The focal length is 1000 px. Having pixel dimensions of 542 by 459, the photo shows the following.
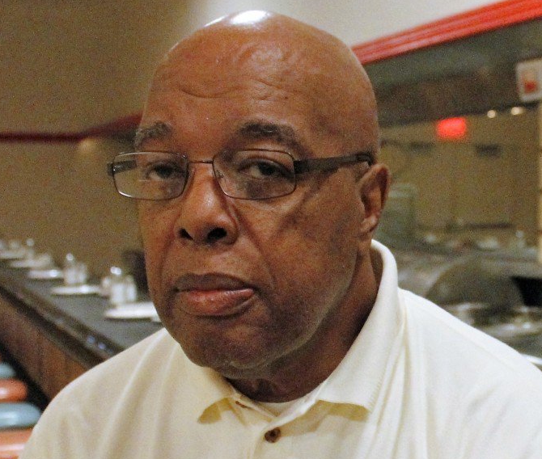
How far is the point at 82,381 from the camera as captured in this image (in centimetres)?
128

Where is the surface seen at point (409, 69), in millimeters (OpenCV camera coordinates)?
(786, -908, 5647)

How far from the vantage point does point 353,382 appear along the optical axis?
1.11 meters

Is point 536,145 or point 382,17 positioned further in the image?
point 536,145

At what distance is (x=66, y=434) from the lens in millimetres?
1237

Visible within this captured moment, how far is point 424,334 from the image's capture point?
1.17 metres

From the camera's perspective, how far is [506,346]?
3.88 feet

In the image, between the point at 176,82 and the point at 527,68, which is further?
the point at 527,68

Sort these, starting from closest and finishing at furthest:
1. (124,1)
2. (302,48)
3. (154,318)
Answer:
(302,48), (154,318), (124,1)

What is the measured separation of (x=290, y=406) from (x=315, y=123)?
324mm

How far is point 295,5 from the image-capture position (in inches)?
242

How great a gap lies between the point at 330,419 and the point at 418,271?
3951 mm

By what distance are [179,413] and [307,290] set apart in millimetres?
257

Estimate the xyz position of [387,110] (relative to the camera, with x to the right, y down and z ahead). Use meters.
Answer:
(0.81, -0.83, 6.91)

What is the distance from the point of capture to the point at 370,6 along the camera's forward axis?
526cm

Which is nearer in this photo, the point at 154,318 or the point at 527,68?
the point at 154,318

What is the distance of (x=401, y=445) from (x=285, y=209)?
11.4 inches

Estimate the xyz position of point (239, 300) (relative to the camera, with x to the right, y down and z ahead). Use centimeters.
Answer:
(-3, 7, 104)

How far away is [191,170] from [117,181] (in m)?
0.23

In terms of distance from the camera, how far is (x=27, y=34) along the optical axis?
1231cm

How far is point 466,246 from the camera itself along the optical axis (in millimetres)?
7359

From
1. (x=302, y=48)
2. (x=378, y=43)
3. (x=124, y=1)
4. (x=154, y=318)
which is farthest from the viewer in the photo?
(x=124, y=1)

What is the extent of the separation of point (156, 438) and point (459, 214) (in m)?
7.34
